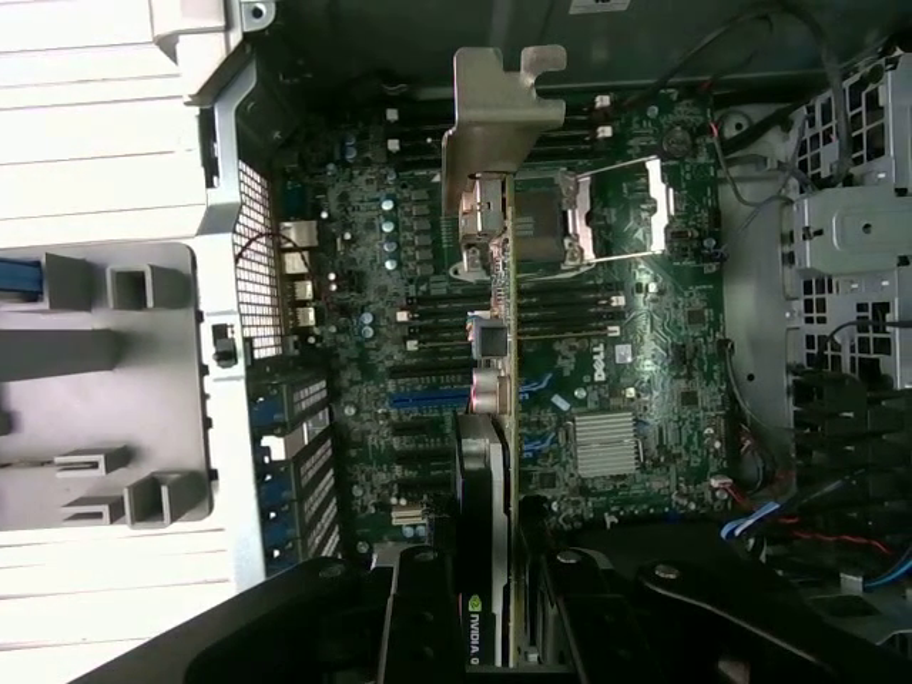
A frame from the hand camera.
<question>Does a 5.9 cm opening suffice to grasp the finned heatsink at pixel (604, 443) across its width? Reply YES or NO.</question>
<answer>YES.</answer>
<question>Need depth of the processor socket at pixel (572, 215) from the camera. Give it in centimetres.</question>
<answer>38.9 cm.</answer>
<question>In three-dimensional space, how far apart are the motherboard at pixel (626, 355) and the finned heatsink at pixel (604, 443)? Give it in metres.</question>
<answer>0.065 m.</answer>
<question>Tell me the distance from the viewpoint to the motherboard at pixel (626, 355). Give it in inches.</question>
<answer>15.8 in.</answer>
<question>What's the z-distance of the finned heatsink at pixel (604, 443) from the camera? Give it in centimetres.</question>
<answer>40.0 cm.</answer>
